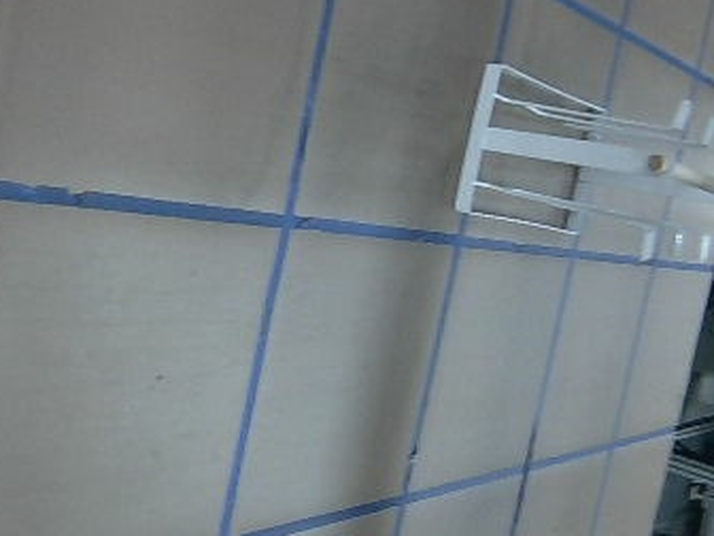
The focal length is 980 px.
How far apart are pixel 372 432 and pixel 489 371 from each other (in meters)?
0.16

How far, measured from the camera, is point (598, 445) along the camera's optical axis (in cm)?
115.8

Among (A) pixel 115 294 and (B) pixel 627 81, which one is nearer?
(A) pixel 115 294

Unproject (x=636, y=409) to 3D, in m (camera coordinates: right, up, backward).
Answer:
(0.328, -0.166, -1.195)

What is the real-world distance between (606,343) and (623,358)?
50mm

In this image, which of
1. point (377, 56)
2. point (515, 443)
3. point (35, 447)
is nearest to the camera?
point (35, 447)

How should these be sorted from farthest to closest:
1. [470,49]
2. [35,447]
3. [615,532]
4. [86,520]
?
1. [615,532]
2. [470,49]
3. [86,520]
4. [35,447]

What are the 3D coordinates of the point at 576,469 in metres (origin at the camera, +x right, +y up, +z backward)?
(0.244, -0.224, -1.131)

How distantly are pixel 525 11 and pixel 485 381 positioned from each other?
354 millimetres

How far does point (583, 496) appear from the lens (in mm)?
1158

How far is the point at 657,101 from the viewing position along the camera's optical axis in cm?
110.3

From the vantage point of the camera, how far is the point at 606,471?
3.848 feet

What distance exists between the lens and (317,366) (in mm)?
794

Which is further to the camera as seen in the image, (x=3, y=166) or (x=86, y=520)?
(x=86, y=520)

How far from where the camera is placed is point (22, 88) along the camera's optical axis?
0.54 m

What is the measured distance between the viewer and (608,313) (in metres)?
1.12

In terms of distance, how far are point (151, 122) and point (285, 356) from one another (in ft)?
0.76

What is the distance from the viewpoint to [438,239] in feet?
2.95

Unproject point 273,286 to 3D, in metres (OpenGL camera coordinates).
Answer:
(-0.063, -0.014, -0.735)

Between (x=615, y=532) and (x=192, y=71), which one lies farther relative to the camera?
(x=615, y=532)

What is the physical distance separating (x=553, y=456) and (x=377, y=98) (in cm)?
50.0

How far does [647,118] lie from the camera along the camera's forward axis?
43.06 inches

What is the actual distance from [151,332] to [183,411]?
0.237 feet
